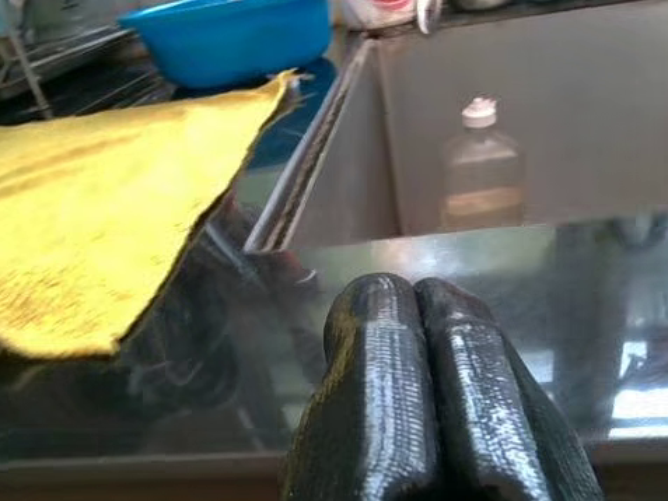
Which is nearer to the camera, would you say: point column 499, row 335 or the yellow cloth seen at column 53, row 214?
Options: point column 499, row 335 | the yellow cloth seen at column 53, row 214

point column 499, row 335

Report the point-to-point distance between the yellow cloth seen at column 53, row 214 and point column 59, row 10.
Options: 40.2 centimeters | 21.0 centimeters

40.2 centimeters

Distance, point column 35, row 430 to point column 90, row 125?
Options: 31.4 centimeters | 21.0 centimeters

31.4 centimeters

What's the camera depth reading for point column 34, row 119?
Options: 31.6 centimeters | 46.6 centimeters

46.6 centimeters

Give me the depth of point column 79, row 298.
Options: 11.9 centimeters | 17.8 centimeters | 26.6 centimeters | 39.9 centimeters

17.8 centimeters

Which is at a greater distance from the camera, point column 59, row 10 or point column 35, row 430?
Options: point column 35, row 430 | point column 59, row 10

point column 59, row 10

What depth would a depth sensor at the camera report for point column 90, row 125?
Options: 40.5 centimeters | 167.9 centimeters | 19.9 centimeters | 82.5 centimeters

40.5 centimeters

what is distance of point column 475, row 393 to the camera
Options: 6.3 centimeters | 19.3 centimeters | 13.3 centimeters | 9.2 centimeters

6.3 centimeters

